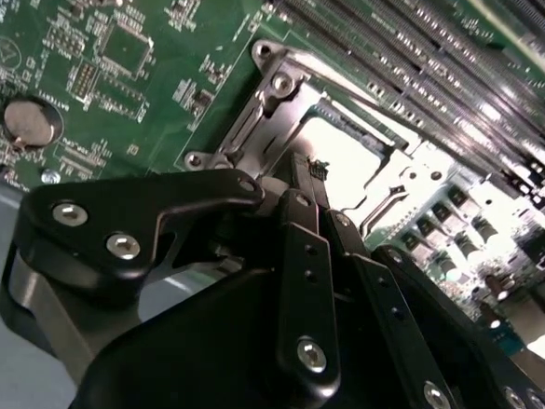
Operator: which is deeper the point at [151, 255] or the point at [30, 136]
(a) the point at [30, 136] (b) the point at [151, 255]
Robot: a
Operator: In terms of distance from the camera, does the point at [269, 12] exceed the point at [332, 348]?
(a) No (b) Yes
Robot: b
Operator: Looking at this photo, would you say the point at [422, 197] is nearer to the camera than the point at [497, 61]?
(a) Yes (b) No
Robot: b
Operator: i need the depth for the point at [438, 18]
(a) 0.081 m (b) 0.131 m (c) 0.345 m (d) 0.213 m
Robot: b
